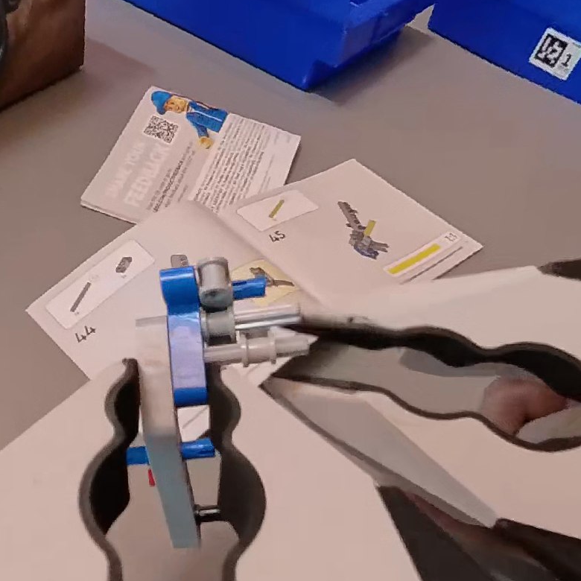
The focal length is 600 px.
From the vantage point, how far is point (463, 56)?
0.641 metres

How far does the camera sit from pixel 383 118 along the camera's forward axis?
1.675 ft

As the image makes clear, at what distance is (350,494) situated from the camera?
0.093m

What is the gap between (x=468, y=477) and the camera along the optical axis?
0.481ft

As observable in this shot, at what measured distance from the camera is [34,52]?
0.388 metres

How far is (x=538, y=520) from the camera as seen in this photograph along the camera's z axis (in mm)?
148
